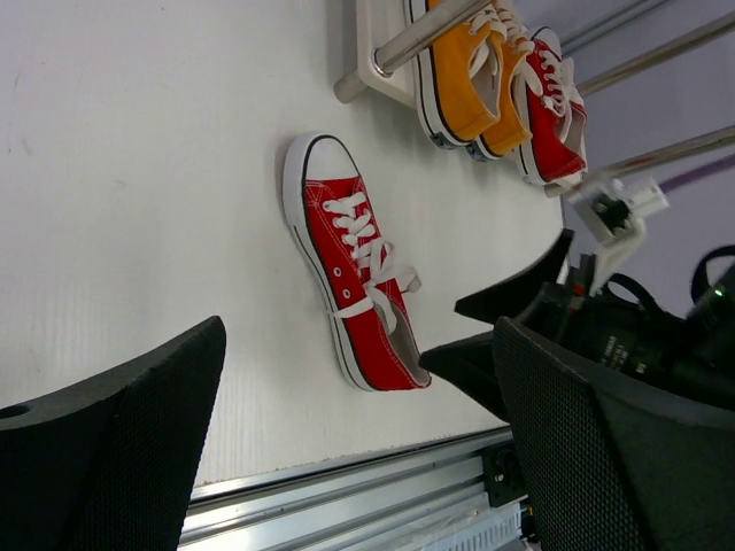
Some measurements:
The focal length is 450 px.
(1) Sweeping the red shoe @ x=330, y=218 away from the orange shoe @ x=455, y=106 means moving it which way in the image, left or right?
Solution: left
(2) To crop the red shoe @ x=330, y=218 out of the photo while keeping the orange shoe @ x=455, y=106, which edge should you trim from: bottom or top?
Solution: bottom
(3) Which way does the red shoe @ x=330, y=218 slide in the picture if it's pulled away from the orange shoe @ x=455, y=106, right or left?
Solution: left
(4) Which has less clearance from the photo's bottom edge, the red shoe @ x=330, y=218 or the orange shoe @ x=455, y=106?
Solution: the red shoe
